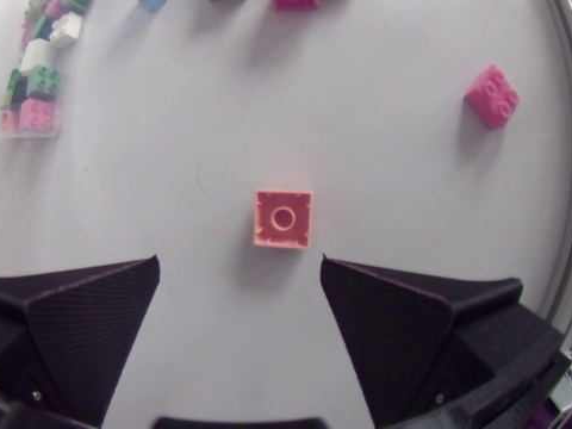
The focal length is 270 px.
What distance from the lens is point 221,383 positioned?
0.194 m

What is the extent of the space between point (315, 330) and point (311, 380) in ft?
0.160

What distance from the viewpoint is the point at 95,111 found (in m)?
0.180

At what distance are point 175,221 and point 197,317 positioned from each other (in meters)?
0.076

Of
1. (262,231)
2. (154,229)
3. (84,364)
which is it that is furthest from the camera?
(154,229)

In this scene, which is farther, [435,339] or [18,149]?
[18,149]

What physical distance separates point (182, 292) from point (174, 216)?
5.9cm

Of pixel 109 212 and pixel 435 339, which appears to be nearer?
pixel 435 339

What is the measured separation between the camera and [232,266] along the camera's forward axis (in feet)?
0.587

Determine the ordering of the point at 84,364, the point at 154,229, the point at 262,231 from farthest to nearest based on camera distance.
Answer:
the point at 154,229 > the point at 262,231 > the point at 84,364

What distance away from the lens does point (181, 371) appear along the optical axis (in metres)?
0.198

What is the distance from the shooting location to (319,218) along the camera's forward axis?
0.551 ft

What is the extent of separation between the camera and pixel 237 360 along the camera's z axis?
18.8cm

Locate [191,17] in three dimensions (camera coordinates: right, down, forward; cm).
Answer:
(-6.8, -15.4, 16.0)

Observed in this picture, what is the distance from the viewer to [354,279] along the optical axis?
8.6 cm

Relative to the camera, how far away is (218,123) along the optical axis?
6.63 inches

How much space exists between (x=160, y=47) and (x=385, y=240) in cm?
21.8

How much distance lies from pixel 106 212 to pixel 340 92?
202mm

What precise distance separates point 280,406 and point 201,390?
0.233 feet

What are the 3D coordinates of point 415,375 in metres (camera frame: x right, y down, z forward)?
(0.033, 0.039, 0.052)

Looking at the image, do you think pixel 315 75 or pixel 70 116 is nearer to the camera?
pixel 315 75

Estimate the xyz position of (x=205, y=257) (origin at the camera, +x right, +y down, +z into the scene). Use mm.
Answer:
(-55, 31, 181)

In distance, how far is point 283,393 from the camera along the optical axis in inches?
7.37
